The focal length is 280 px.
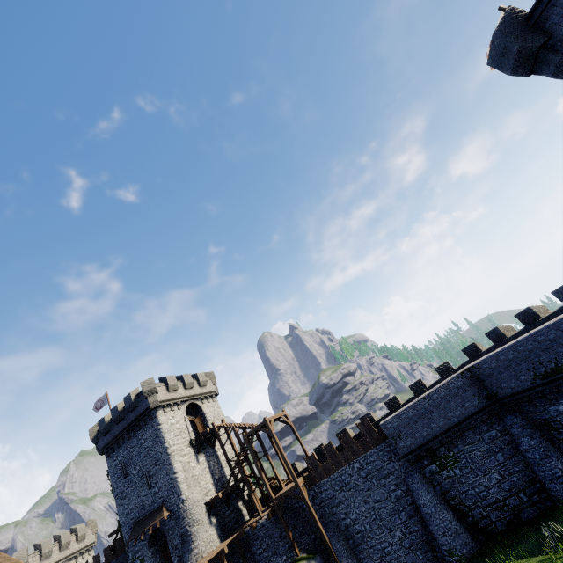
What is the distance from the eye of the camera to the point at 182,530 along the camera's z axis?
2573 centimetres

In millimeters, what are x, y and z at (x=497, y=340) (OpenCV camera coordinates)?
(17454, 4799, 22750)

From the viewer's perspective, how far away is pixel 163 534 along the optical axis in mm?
27859

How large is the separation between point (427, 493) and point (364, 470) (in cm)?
466

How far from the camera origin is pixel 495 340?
901 inches

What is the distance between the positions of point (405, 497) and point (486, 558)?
5482 mm

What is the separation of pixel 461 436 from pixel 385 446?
18.4 ft

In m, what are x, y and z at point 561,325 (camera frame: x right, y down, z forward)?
(15.32, 2.38, 15.39)

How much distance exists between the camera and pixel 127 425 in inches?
1238

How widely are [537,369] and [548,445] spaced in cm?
519

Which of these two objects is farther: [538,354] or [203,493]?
[203,493]

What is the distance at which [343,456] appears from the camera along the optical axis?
24.2 m

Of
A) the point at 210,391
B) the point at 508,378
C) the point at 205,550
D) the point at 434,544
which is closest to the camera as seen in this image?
the point at 508,378

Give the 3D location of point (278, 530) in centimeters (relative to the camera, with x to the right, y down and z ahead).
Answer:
(-27, 2176, 2456)

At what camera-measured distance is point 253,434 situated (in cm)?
2733

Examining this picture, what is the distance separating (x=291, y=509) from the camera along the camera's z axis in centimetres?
2516

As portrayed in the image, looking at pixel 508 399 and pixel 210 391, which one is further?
pixel 210 391

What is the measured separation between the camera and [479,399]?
20.3 m

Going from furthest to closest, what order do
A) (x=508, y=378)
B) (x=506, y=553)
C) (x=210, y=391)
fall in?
1. (x=210, y=391)
2. (x=508, y=378)
3. (x=506, y=553)

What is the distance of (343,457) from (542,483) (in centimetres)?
1319

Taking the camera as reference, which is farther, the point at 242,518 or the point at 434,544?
the point at 242,518

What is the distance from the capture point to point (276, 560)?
23.6m

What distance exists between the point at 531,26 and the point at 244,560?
38960mm
